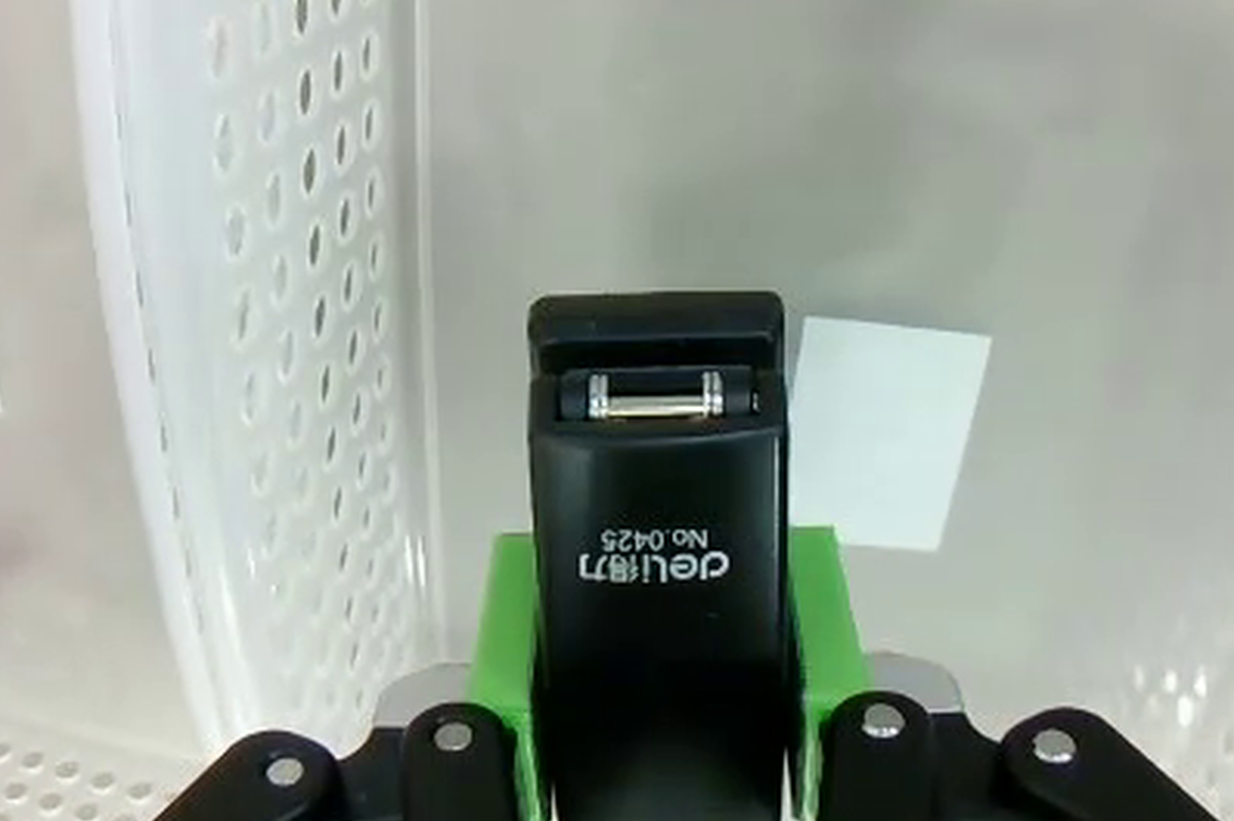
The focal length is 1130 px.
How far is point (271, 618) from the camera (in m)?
0.16
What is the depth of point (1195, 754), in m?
0.23
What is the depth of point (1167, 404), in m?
0.20
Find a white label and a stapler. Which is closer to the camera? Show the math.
White label: at (891, 429), depth: about 21.0 cm
Stapler: at (658, 680), depth: about 11.4 cm
Depths: 11.4 < 21.0
Closer to the camera: stapler
